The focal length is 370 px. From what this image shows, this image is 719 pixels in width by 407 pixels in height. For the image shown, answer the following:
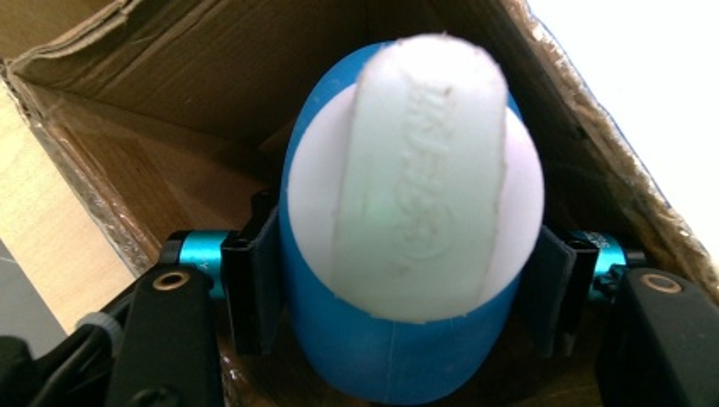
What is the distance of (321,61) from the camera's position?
0.169m

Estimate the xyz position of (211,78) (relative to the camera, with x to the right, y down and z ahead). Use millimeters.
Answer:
(-51, -43, 125)

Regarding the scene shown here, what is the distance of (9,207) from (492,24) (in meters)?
0.356

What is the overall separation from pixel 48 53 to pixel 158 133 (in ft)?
0.149

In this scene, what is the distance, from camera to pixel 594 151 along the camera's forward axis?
0.076 metres

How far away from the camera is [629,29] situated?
0.226m

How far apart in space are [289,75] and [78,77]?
0.089m

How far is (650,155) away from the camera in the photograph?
22.7cm

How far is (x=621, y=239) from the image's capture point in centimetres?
7.3

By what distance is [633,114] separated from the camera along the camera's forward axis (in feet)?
0.746

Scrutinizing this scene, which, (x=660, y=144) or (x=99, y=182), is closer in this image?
(x=99, y=182)

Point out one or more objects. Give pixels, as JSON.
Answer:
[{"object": "white cap", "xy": [407, 211]}]

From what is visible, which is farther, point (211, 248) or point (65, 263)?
point (65, 263)

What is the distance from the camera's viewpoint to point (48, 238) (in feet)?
0.895

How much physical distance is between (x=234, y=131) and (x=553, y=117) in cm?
15.0

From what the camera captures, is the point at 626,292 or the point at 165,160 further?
the point at 165,160

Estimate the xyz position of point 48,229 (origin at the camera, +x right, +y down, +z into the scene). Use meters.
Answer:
(-0.233, 0.020, 0.273)

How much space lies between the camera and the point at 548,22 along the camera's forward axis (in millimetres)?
230
